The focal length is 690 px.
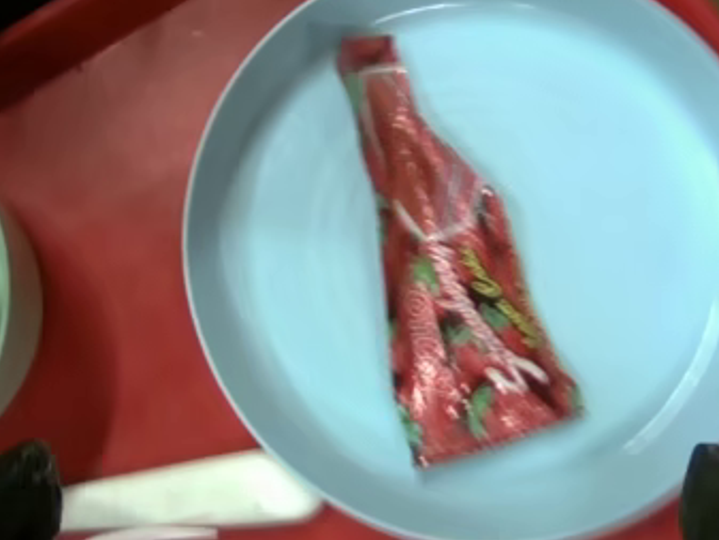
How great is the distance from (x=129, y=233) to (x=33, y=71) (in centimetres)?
6.5

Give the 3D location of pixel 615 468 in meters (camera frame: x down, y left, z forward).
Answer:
(0.059, -0.076, 0.209)

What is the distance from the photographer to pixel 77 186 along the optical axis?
232 mm

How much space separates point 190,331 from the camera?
0.227 metres

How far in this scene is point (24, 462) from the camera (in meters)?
0.088

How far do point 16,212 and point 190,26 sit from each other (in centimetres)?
8.7

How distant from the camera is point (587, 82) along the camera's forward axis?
0.743ft

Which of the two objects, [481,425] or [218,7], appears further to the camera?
[218,7]

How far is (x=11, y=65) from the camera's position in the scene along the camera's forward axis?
22.8 cm

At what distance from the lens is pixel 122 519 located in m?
0.215

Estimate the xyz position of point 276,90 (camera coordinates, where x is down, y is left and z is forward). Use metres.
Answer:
(-0.059, 0.027, 0.225)

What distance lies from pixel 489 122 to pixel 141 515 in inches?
6.53

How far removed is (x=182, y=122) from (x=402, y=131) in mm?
75

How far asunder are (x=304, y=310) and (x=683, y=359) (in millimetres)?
119

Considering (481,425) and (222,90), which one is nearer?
(481,425)

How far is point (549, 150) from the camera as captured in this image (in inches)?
9.00

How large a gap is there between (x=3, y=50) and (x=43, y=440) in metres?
0.127

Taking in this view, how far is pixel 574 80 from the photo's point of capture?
8.94 inches

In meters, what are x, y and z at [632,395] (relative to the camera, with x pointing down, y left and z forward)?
(0.039, -0.085, 0.216)

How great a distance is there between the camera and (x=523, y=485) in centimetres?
21.3

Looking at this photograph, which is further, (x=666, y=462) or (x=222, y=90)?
(x=222, y=90)
